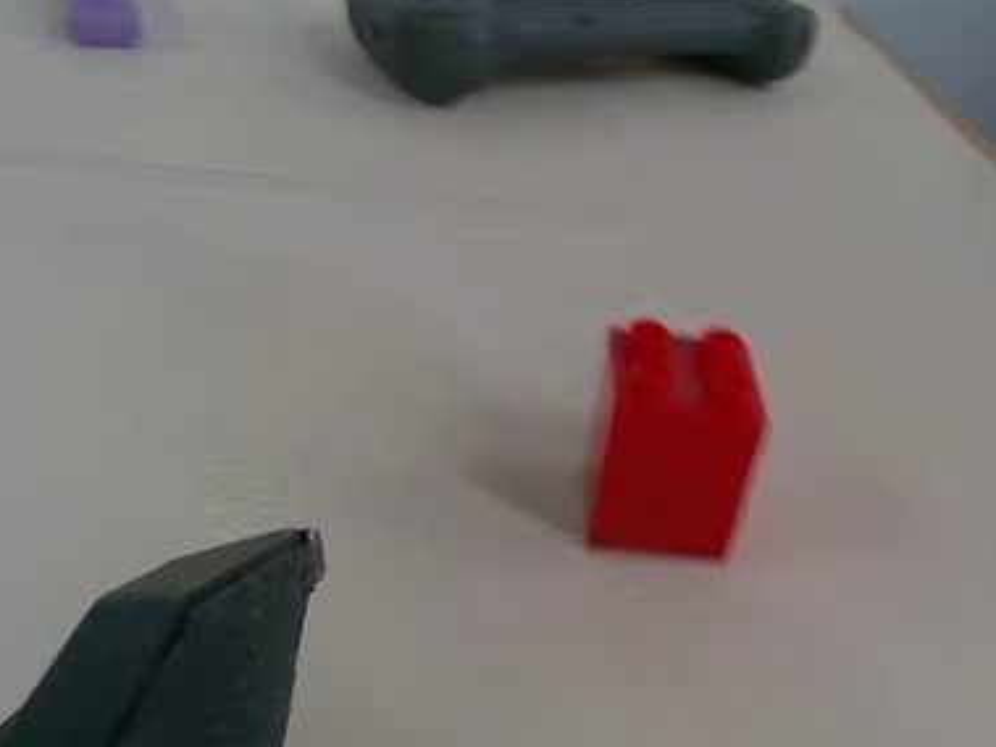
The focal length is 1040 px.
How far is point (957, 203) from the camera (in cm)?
46.3
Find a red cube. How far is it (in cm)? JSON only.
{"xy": [681, 443], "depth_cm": 21.5}
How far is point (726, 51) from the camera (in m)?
0.511
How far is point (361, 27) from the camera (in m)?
0.435
